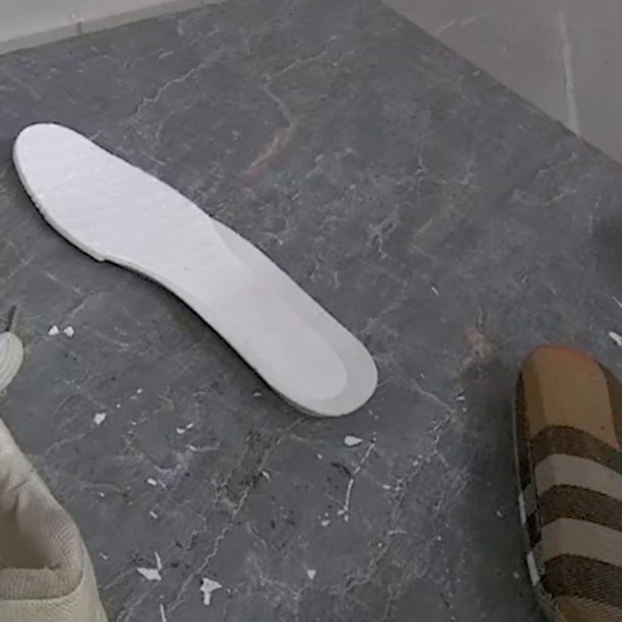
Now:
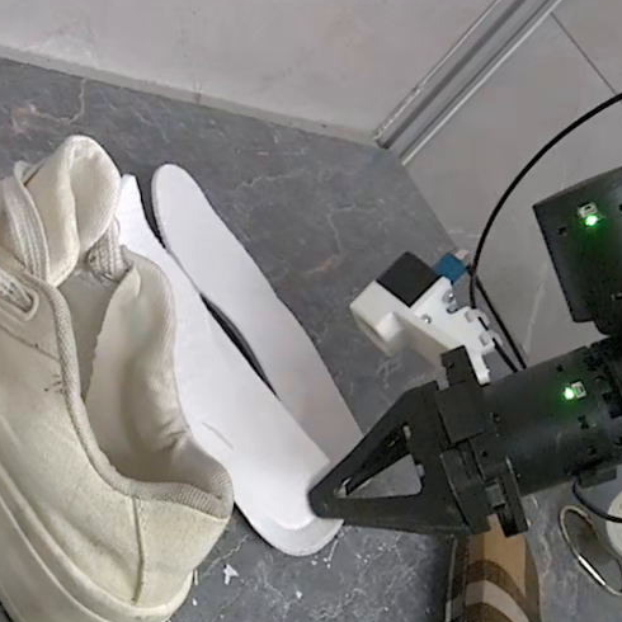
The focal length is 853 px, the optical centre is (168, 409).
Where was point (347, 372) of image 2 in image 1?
[325, 263]
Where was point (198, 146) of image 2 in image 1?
[79, 85]
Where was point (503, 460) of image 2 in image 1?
moved
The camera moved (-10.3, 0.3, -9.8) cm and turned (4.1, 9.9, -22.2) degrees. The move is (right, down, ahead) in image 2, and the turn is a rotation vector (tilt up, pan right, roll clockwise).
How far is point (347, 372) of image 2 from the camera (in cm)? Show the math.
Match in image 1: (325, 263)
Lens distortion: small, but non-square pixels can throw off triangulation
Depth ≈ 60.6 cm
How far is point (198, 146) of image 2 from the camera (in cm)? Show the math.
Match in image 1: (79, 85)
Lens distortion: small, but non-square pixels can throw off triangulation
Depth ≈ 65.4 cm
